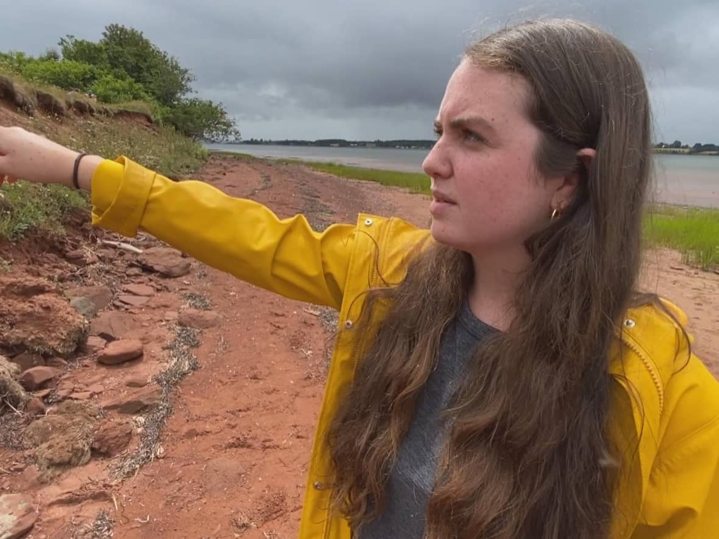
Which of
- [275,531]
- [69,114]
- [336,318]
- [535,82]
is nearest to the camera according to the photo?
[535,82]

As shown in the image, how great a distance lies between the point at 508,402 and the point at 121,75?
2837cm

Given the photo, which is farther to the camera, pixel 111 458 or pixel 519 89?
pixel 111 458

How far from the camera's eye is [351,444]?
1.32 metres

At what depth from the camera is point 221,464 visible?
8.98 ft

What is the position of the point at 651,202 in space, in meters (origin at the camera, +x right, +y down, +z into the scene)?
(0.64, -0.15, 1.19)

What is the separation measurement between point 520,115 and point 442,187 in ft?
0.68

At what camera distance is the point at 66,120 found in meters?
10.4

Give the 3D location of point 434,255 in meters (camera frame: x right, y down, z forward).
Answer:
(0.19, -0.04, 1.35)

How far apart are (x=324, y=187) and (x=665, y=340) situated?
1837 centimetres

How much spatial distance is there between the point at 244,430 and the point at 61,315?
4.49 feet

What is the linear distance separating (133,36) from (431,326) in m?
32.0

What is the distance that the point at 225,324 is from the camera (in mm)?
4406

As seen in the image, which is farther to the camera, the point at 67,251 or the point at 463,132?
the point at 67,251

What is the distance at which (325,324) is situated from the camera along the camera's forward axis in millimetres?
4867

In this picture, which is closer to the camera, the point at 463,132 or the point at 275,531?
the point at 463,132

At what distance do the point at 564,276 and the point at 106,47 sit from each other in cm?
3051

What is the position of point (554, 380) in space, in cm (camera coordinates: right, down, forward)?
(40, 23, 112)

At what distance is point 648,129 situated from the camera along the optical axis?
1.13 m

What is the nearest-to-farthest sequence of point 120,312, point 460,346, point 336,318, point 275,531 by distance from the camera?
point 460,346 → point 275,531 → point 120,312 → point 336,318

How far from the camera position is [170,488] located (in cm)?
251

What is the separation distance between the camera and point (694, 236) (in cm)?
1256

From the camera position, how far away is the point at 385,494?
50.4 inches
